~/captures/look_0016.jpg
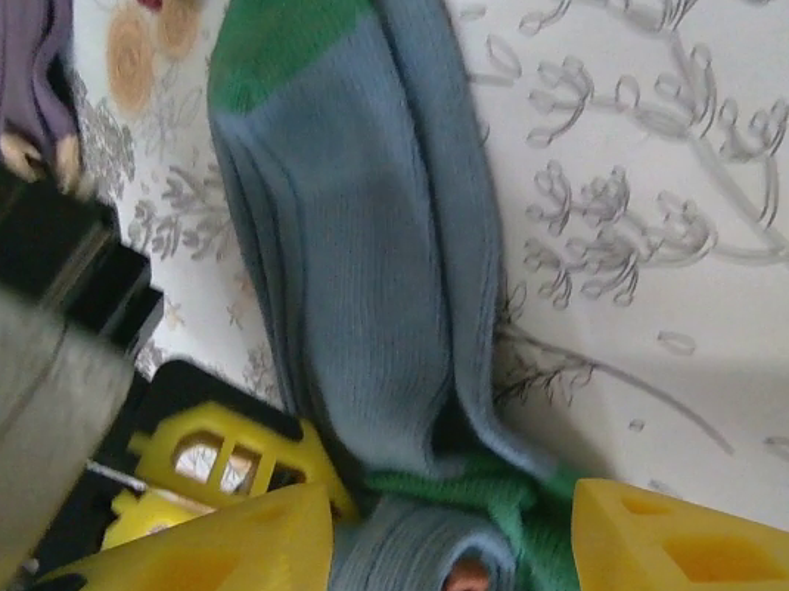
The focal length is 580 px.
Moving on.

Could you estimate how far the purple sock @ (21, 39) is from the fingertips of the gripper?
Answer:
roughly 30 centimeters
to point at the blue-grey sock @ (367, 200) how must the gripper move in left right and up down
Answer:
left: 2 centimeters, up: 3 centimeters
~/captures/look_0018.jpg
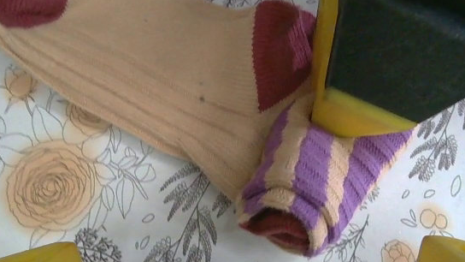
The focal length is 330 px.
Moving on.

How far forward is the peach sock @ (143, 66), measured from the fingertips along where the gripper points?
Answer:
roughly 9 centimeters
